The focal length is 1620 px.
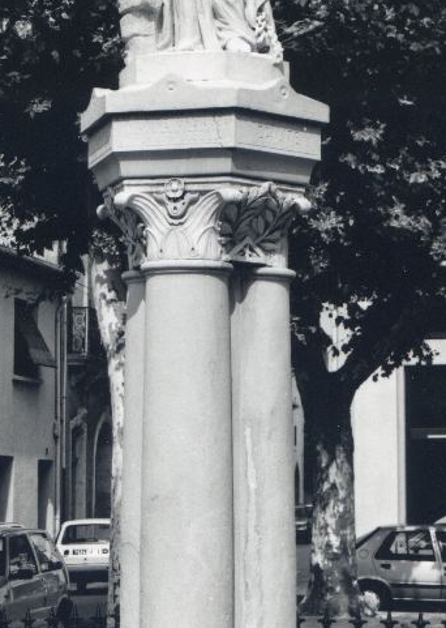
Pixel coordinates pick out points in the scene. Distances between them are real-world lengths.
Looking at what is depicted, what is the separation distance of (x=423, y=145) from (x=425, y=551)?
33.5ft

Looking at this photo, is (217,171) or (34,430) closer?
(217,171)

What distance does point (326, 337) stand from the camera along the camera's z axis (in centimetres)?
2499

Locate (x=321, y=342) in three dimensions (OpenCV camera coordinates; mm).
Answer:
(1521, 443, 25071)

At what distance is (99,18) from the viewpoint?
17974 mm

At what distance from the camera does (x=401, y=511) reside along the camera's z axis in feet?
120

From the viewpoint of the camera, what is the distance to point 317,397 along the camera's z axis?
2648cm

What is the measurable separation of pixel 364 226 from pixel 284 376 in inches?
583

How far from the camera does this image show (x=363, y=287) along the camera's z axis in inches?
913

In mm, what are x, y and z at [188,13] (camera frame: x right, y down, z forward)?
(-156, -1354, 7296)

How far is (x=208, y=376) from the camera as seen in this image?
6.83 m

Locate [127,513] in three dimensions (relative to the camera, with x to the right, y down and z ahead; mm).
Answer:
(-439, 914, 7403)

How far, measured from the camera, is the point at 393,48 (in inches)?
779

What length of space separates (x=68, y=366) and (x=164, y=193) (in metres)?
33.8

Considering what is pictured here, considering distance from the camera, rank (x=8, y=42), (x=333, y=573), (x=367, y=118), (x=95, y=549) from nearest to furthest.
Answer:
(x=8, y=42) → (x=367, y=118) → (x=333, y=573) → (x=95, y=549)

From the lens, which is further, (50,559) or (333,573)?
(333,573)

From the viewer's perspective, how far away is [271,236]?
23.6 ft

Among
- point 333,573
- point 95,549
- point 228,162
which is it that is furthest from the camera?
point 95,549

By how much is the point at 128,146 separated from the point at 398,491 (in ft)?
99.4

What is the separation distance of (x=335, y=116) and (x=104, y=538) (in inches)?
706

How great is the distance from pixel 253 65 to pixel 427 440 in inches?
1187

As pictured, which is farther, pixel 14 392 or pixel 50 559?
pixel 14 392

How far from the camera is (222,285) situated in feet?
22.9
